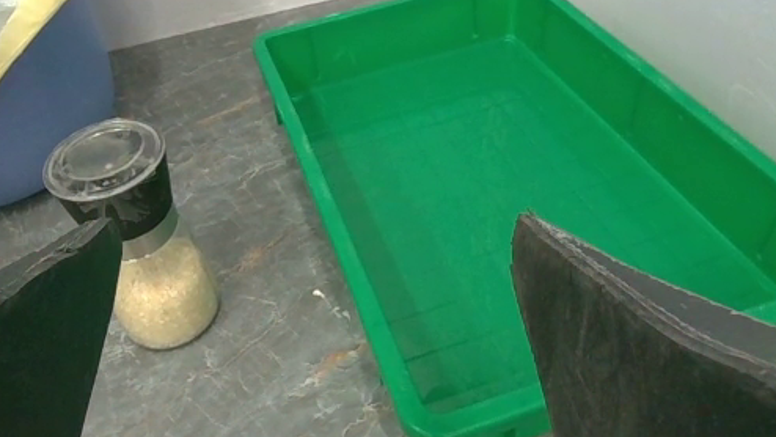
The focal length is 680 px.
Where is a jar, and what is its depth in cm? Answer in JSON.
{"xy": [107, 167], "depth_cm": 33.8}
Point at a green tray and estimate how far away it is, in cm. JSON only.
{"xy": [472, 112], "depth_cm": 54.0}
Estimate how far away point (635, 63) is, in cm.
45.8
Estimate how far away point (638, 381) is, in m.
0.091
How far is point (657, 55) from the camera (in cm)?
49.4
